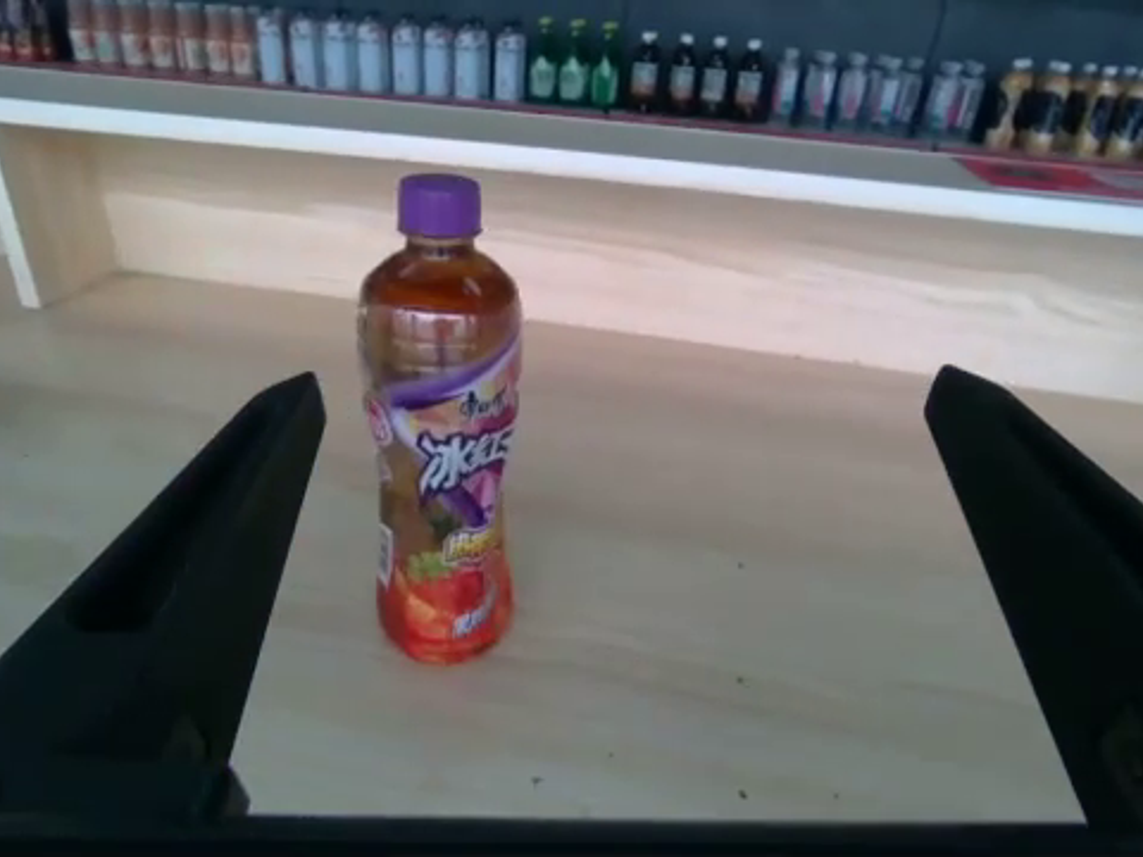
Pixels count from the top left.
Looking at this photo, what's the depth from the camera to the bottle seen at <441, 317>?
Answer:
0.272 m
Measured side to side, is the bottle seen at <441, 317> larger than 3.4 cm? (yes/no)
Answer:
yes
